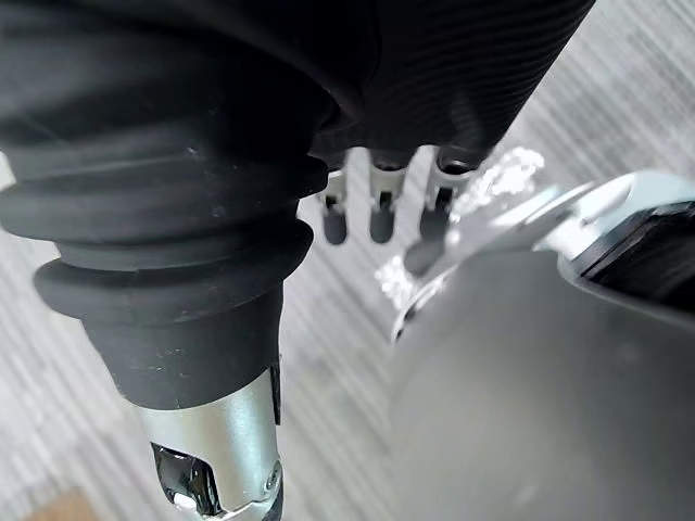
Q: How far away from the viewer does point <315, 307> sit, in metres? A rough figure will do. Return JSON.
A: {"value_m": 0.62}
Q: How far away from the viewer does point <188, 390> sit, in metres? A rough figure will do. Return JSON.
A: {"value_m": 0.07}
Q: How far away from the viewer does point <213, 355> sit, in metres? A rough figure will do. Return JSON.
A: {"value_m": 0.07}
